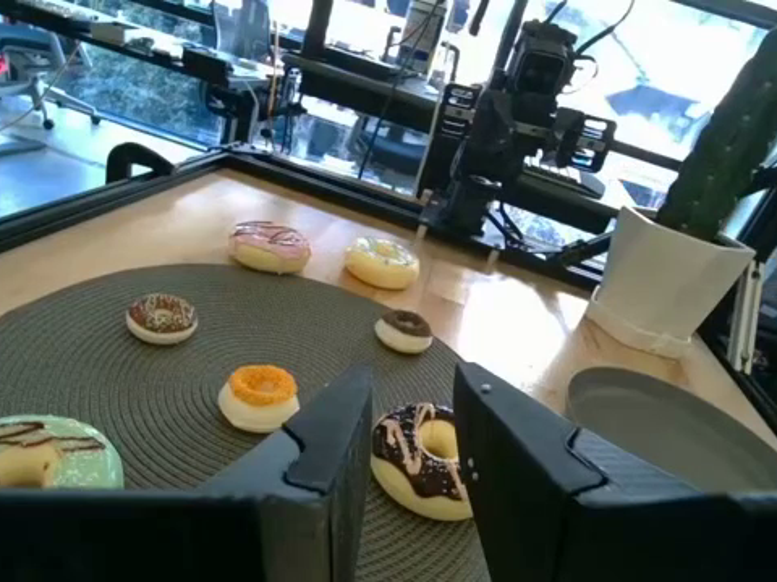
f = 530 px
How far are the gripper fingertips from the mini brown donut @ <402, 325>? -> Approximately 0.359 m.
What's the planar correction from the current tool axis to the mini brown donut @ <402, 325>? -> Right 0.019 m, down 0.128 m.
